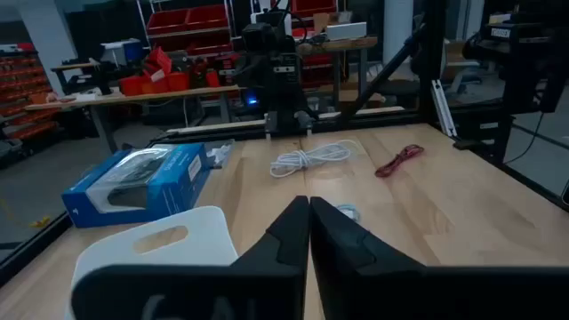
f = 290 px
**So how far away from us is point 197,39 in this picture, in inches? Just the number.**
147.7

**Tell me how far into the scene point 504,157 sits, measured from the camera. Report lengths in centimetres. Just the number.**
80.2

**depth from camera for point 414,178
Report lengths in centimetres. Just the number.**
49.8

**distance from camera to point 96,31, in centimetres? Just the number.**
398.2

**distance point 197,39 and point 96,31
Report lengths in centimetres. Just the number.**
153.1

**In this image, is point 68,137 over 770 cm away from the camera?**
Nope.

